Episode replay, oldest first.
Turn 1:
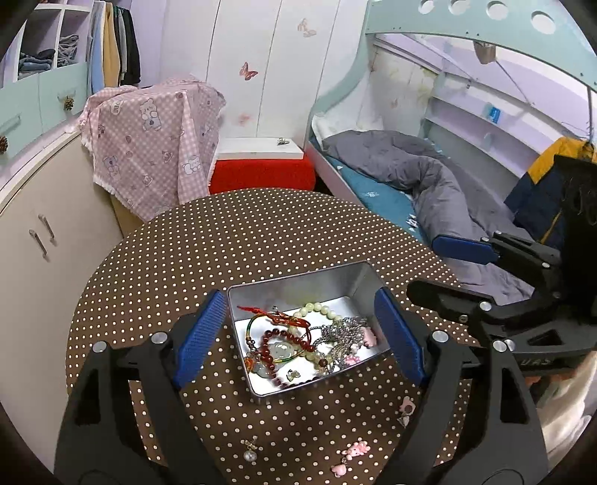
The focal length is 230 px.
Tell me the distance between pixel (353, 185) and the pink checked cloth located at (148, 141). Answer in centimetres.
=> 98.0
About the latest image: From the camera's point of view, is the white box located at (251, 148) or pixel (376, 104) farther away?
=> pixel (376, 104)
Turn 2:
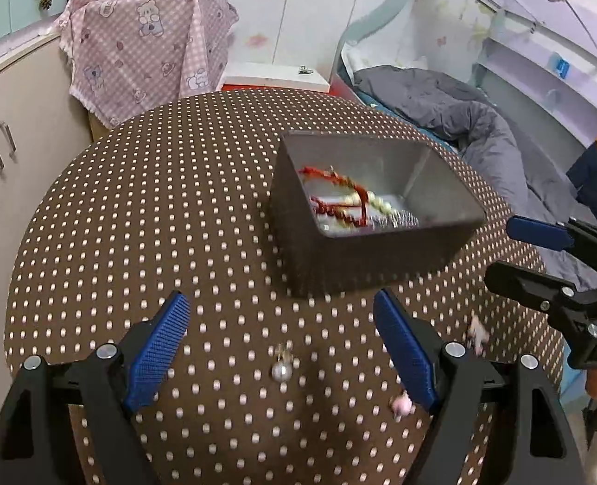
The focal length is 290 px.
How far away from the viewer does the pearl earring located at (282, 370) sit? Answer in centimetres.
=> 15.1
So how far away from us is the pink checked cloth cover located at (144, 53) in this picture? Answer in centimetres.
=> 66.9
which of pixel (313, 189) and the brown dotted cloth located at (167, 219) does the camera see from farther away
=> pixel (313, 189)
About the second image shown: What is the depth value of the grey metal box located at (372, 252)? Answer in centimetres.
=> 16.1
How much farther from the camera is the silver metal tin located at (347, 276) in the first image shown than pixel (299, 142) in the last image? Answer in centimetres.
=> 4.0
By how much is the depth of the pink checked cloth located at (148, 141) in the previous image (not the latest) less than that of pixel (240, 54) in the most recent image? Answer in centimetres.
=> 62.9
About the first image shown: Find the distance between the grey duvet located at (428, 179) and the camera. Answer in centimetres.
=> 98.9
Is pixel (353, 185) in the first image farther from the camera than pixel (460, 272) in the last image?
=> Yep.
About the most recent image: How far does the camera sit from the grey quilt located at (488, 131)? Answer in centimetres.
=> 87.3
